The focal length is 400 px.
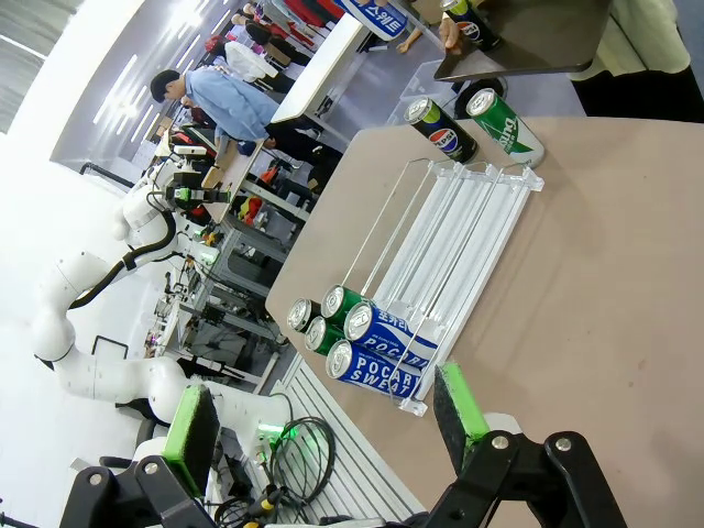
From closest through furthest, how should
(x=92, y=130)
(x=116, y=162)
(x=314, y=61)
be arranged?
(x=314, y=61) → (x=92, y=130) → (x=116, y=162)

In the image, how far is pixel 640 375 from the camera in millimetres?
321

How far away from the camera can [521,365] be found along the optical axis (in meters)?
0.444

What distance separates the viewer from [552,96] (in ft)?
5.664

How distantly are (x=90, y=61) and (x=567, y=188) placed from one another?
469.9 centimetres

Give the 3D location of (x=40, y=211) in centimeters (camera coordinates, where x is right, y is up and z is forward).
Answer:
(-310.9, 60.7, 308.5)

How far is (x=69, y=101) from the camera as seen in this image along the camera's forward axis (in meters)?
3.221

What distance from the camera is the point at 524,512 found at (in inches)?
13.88

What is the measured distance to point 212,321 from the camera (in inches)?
112.59

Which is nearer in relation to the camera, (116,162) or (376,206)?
(376,206)

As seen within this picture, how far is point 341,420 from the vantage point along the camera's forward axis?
894 millimetres

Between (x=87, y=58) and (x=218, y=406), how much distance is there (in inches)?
169.76

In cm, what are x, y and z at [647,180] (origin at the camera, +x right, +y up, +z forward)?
(36.3, 11.3, 38.6)

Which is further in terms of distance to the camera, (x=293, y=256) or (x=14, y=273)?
(x=14, y=273)

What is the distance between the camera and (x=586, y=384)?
0.367 meters

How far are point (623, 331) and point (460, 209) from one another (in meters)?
0.345

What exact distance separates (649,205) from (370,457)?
0.689m

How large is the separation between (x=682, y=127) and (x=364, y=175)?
742 millimetres

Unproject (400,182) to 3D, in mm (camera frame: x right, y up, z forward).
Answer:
(105, 193, 834)

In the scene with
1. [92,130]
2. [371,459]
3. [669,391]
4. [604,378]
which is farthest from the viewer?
[92,130]

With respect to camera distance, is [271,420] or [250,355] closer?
[271,420]

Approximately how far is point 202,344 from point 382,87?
9.693 feet

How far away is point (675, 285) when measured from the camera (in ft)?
1.055
